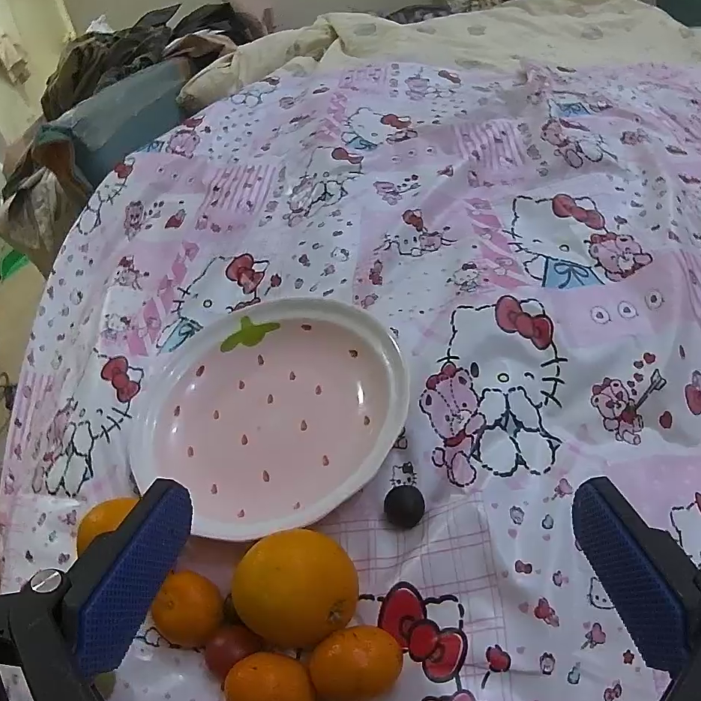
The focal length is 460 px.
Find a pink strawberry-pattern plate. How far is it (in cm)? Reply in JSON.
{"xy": [379, 453], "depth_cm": 25.3}
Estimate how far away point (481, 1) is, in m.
1.150
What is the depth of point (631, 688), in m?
0.146
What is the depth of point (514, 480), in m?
0.241
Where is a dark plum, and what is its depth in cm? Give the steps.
Position in the image: (403, 507)
Endpoints: (404, 483), (404, 530)
Size in pixels = 530 - 483 = 47 px
Real size ≈ 2.6 cm
Distance from the camera = focal length · real size / size in pixels = 460 · 2.6 / 47 = 25.4 cm
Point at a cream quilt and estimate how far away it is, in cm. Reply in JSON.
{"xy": [552, 33], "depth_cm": 89.8}
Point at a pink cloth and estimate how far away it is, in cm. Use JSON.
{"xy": [664, 318], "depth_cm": 28.1}
